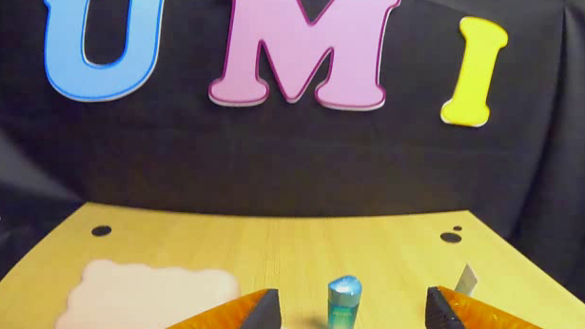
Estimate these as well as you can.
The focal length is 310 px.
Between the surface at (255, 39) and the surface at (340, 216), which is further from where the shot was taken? the surface at (340, 216)
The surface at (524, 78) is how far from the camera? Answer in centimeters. 56.1 centimetres
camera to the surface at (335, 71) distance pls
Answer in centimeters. 55.2 centimetres
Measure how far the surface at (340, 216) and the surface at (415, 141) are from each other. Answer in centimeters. 26.3 centimetres
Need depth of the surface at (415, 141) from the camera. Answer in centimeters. 62.3 centimetres
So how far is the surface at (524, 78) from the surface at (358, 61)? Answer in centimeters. 44.3 centimetres
